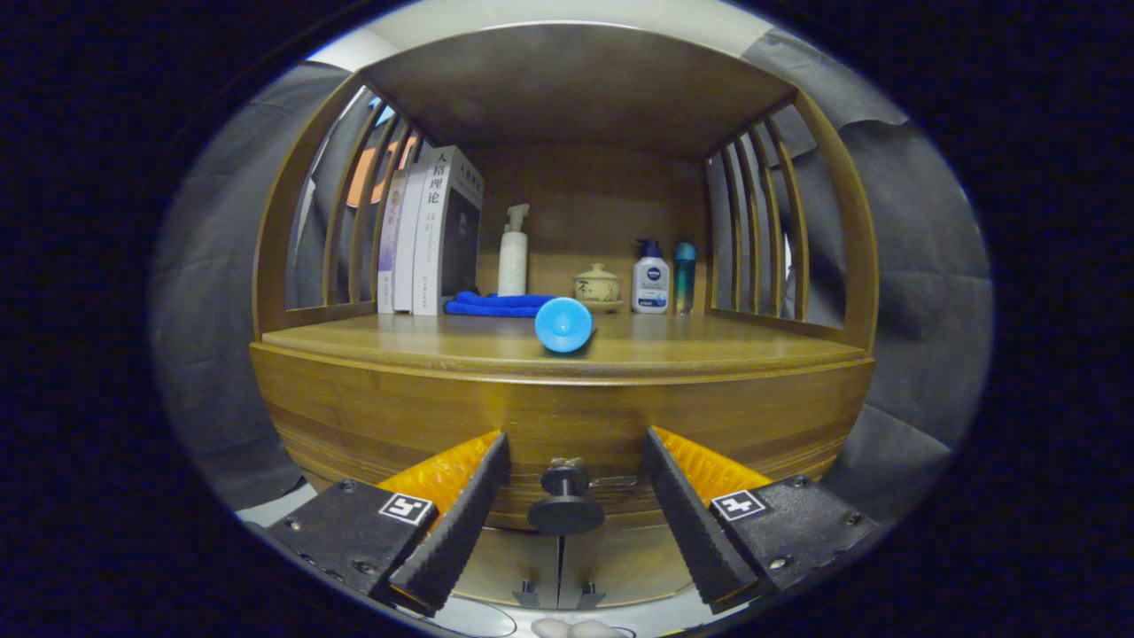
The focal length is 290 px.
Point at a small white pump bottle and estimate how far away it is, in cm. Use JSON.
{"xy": [514, 242], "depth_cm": 42.4}
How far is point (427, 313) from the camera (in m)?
0.323
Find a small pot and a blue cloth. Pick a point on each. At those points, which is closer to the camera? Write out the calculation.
Small pot: at (596, 284), depth ≈ 40.6 cm
Blue cloth: at (470, 304), depth ≈ 34.2 cm
Depths: 34.2 < 40.6
Closer to the camera: blue cloth
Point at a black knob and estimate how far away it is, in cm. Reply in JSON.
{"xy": [564, 515], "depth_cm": 9.9}
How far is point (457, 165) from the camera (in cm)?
31.3
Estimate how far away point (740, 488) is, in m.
0.075
